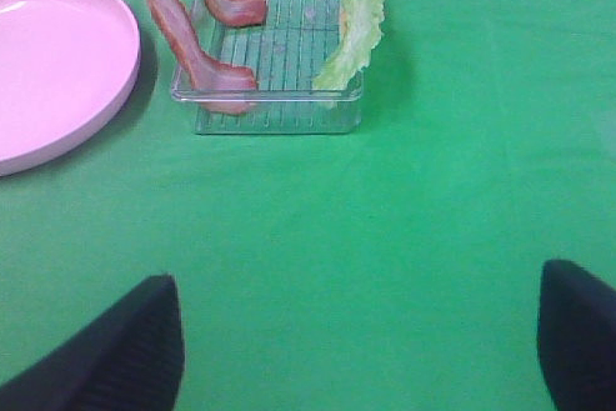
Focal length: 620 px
Measure the sideways offset of the bacon at (x=195, y=46) from the jaws. (in millimeters) No need to be exact. Write numbers in words.
Answer:
One hundred seven millimetres left.
How far forward must the end effector still travel before its fingertips draw level with the bacon at (x=195, y=46), in millimeters? No need to be exact. Write numbers in words.
Answer:
Three hundred fifty-three millimetres.
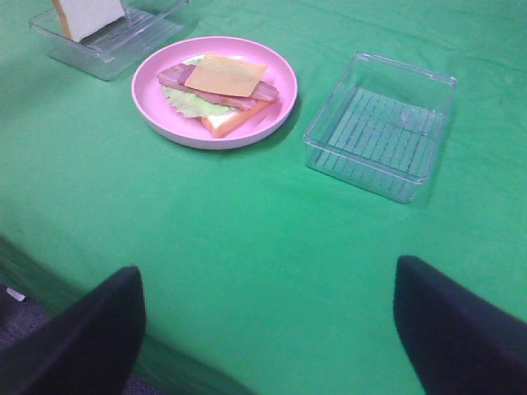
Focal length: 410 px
Measure the sideways offset of the plate at (x=157, y=108) from the jaws. (in millimeters) No need to be exact. Write numbers in words.
Answer:
One hundred twenty-three millimetres left.
How far forward must the end effector still travel before its fingertips draw level with the plate at (x=157, y=108), in millimeters? No need to be exact. Write numbers in words.
Answer:
Four hundred eight millimetres.
